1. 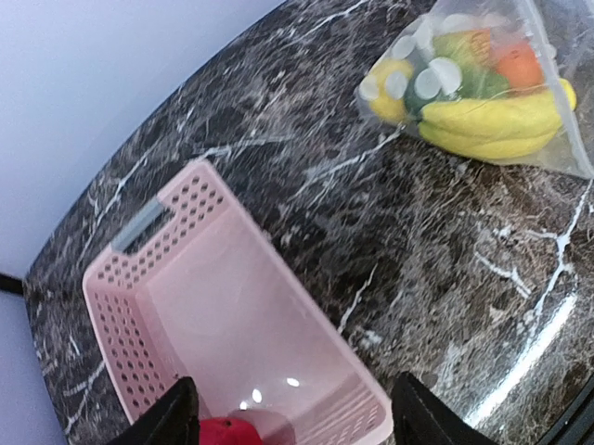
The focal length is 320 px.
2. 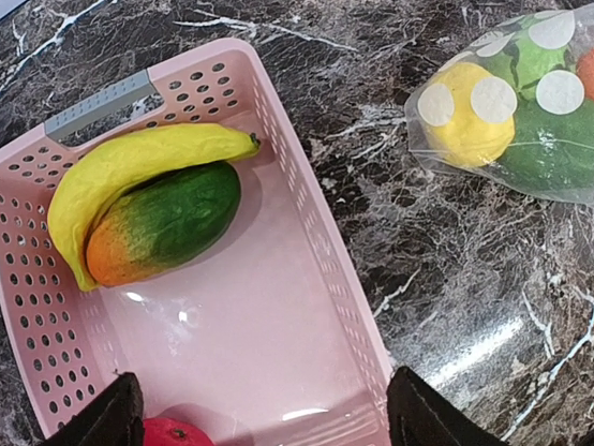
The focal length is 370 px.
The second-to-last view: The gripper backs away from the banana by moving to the left.
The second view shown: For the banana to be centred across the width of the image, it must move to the right.
